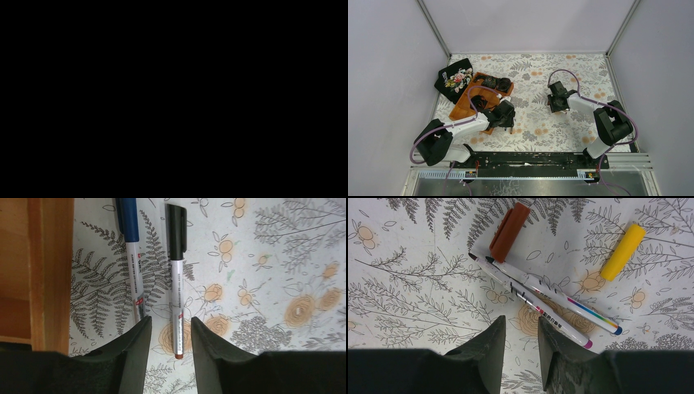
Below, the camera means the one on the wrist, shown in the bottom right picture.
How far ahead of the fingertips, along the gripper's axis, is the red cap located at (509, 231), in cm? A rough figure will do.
3 cm ahead.
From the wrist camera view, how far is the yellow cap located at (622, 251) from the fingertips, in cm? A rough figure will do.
Something like 9 cm.
